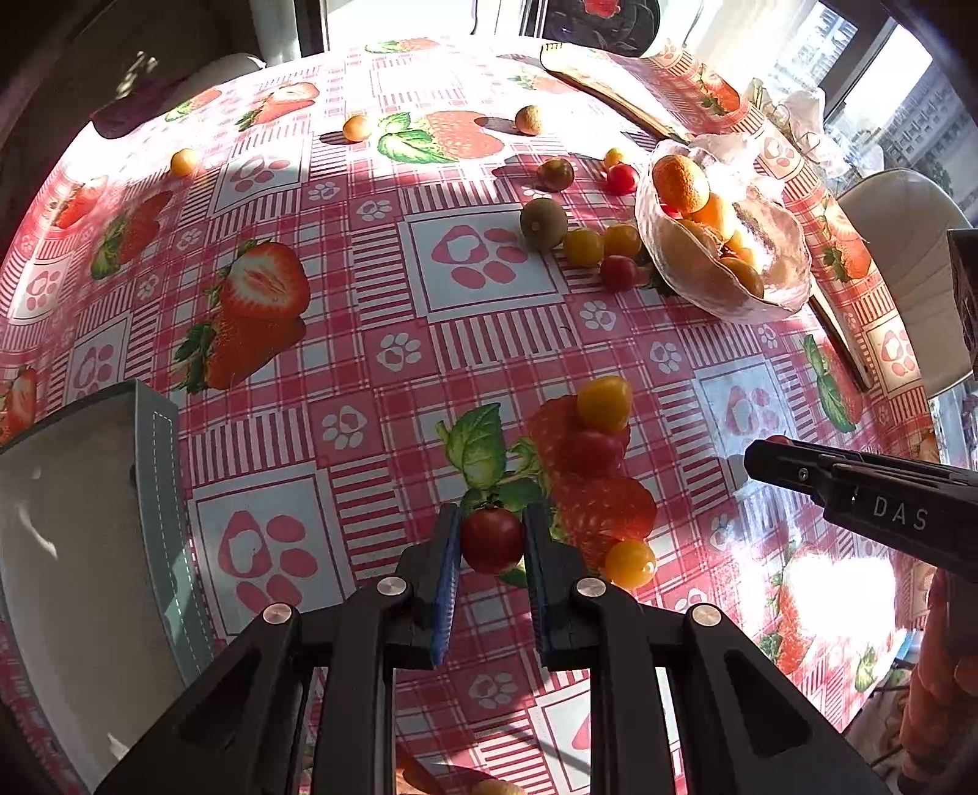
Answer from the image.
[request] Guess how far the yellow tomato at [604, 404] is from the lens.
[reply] 15.0 cm
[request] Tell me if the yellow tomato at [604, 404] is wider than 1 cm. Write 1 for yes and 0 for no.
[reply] 1
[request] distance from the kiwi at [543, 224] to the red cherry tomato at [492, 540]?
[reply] 14.9 cm
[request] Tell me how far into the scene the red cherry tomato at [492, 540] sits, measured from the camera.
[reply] 11.2 cm
